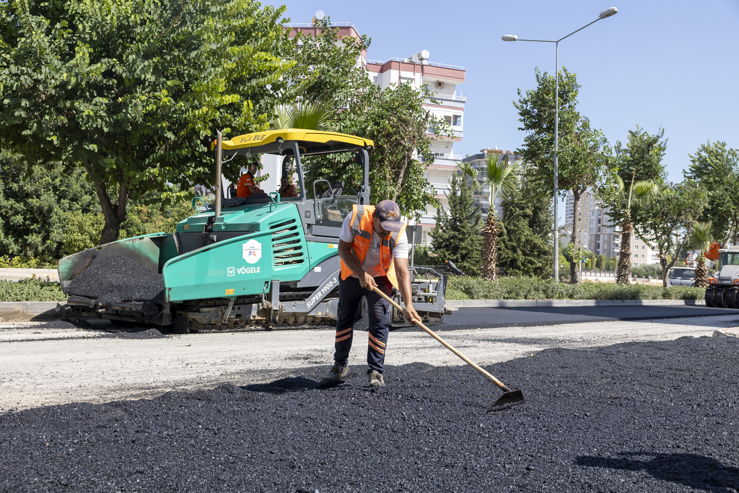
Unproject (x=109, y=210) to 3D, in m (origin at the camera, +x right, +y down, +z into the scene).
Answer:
(-5.00, -0.69, 11.13)

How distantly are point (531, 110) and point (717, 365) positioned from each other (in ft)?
57.7

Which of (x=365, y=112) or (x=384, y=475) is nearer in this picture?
(x=384, y=475)

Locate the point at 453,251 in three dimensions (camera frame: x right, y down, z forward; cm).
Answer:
(461, 28, 3177)

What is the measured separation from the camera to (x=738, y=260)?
21.5 metres

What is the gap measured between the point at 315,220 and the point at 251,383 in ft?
12.1

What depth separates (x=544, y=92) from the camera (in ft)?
71.1

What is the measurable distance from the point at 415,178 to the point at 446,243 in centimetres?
1667

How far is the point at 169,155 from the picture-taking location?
10.2m

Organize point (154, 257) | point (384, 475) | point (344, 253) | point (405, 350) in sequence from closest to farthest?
point (384, 475)
point (344, 253)
point (405, 350)
point (154, 257)

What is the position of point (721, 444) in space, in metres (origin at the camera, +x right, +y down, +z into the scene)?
(2.14, 1.20, 3.51)

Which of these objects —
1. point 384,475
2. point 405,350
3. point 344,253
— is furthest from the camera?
point 405,350

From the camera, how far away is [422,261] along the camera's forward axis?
32500 mm

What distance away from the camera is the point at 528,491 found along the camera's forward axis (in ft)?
9.09

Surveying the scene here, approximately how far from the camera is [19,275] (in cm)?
1794

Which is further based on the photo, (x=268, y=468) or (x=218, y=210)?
(x=218, y=210)

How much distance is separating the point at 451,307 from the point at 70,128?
9.29 metres

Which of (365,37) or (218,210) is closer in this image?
(218,210)

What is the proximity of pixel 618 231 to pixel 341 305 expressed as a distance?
25367 millimetres

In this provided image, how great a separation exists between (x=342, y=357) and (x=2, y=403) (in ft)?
8.33

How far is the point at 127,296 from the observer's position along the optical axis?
7.86m

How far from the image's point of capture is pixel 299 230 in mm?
8031

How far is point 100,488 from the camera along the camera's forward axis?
2.67 metres
